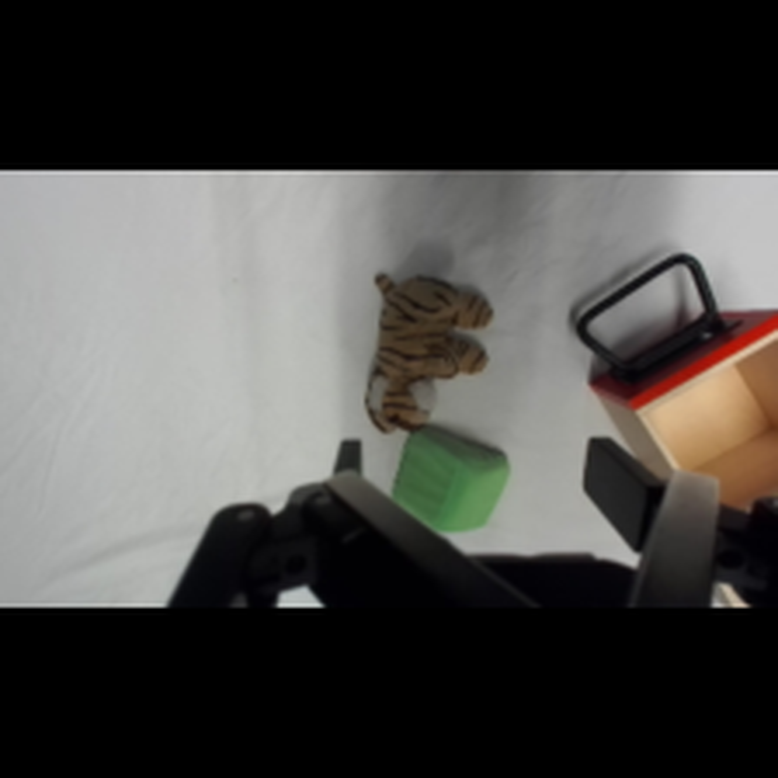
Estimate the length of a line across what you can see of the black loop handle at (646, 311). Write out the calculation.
Physical span ≈ 6.8 cm
Edge pixels: (629, 281), (671, 353)
Span in pixels = √((671 − 629)² + (353 − 281)²) = 83 px
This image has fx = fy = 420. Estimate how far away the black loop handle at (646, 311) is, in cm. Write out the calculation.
Distance = focal length × physical span / span in pixels = 420 × 6.8 / 83 = 34.4 cm
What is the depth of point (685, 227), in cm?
35.4
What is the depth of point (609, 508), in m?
0.134
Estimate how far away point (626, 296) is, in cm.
35.5
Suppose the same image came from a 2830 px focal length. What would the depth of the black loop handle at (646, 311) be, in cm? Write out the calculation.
Distance = focal length × physical span / span in pixels = 2830 × 6.8 / 83 = 231.9 cm
